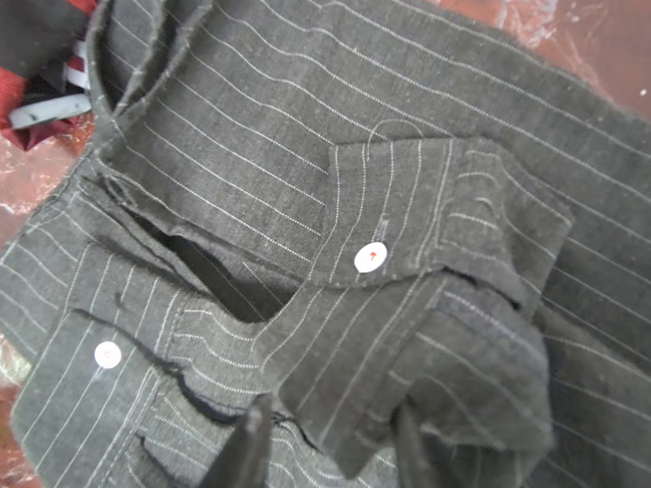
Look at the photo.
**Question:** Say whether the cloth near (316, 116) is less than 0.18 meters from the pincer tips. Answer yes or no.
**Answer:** yes

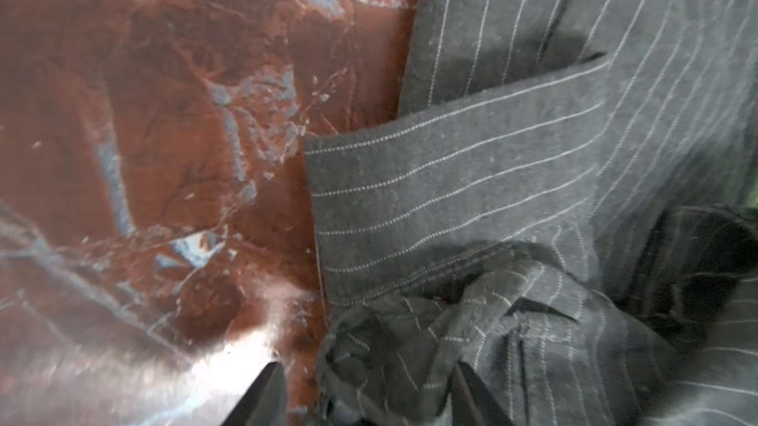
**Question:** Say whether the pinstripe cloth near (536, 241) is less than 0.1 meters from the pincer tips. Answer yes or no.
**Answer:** yes

